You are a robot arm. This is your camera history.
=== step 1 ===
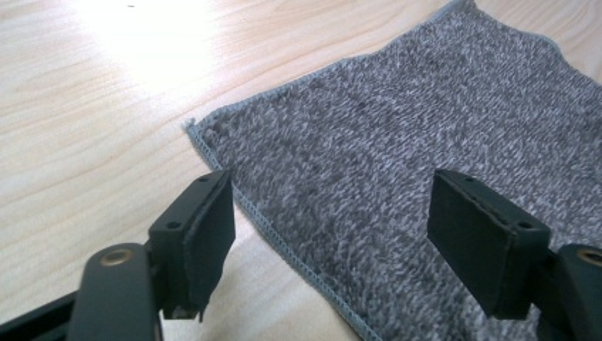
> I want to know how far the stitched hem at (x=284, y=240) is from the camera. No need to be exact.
I'd say 14 cm.
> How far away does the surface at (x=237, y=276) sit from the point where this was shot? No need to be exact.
Roughly 13 cm from the viewpoint.
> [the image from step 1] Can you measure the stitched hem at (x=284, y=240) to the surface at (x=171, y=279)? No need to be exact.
Looks like 7 cm.
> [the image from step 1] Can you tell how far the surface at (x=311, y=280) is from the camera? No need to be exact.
Close to 13 cm.
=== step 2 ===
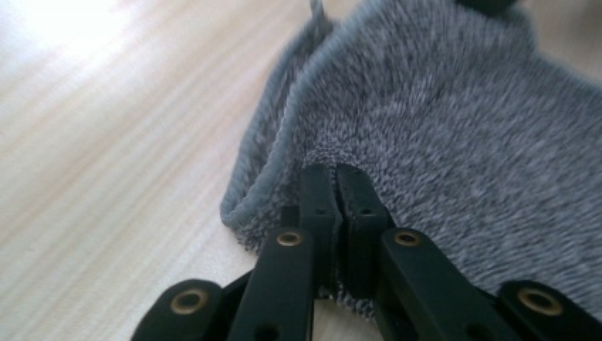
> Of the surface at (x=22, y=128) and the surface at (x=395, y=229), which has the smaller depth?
The surface at (x=395, y=229) sits closer.
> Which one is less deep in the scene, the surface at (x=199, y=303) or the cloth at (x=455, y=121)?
The surface at (x=199, y=303) is nearer the lens.
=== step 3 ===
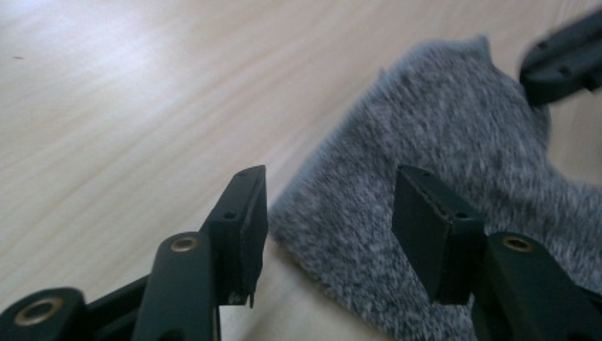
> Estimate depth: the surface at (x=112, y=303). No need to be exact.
It's 6 cm away.
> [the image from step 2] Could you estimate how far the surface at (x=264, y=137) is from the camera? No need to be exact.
11 cm from the camera.
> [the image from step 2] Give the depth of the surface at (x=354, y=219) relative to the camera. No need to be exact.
I'd estimate 7 cm.
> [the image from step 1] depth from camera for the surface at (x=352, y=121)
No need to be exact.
It's about 18 cm away.
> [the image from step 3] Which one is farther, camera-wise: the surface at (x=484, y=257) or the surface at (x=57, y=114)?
The farther one is the surface at (x=57, y=114).
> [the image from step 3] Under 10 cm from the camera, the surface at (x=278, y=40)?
No
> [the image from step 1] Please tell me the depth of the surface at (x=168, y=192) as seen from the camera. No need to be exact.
Around 14 cm.
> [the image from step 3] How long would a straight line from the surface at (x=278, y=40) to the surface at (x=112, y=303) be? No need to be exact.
My estimate is 19 cm.
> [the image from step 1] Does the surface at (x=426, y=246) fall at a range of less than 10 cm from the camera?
No
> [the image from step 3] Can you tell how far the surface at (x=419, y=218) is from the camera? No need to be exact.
That's 8 cm.
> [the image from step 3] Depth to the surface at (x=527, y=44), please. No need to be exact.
Around 24 cm.
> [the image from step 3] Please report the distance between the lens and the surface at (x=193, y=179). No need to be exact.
That's 15 cm.
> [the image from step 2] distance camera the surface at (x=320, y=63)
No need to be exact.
Roughly 11 cm from the viewpoint.
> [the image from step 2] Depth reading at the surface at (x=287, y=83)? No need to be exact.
It's about 12 cm away.
